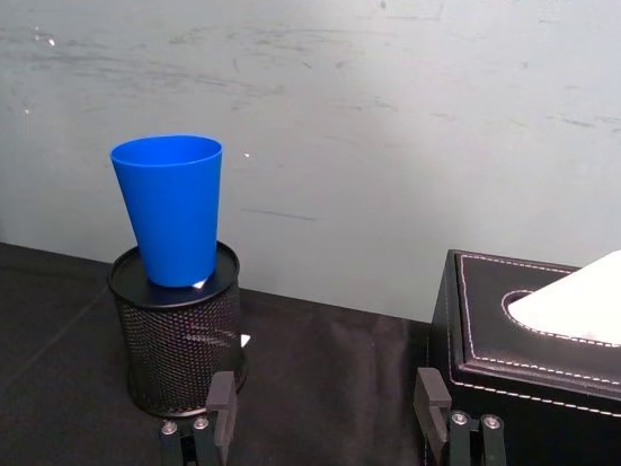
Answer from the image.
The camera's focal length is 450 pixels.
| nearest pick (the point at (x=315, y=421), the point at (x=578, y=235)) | The point at (x=315, y=421). |
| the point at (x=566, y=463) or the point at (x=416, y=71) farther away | The point at (x=416, y=71). |
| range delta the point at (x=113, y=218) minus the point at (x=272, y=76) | 19 cm. |
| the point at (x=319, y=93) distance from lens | 60 cm. |
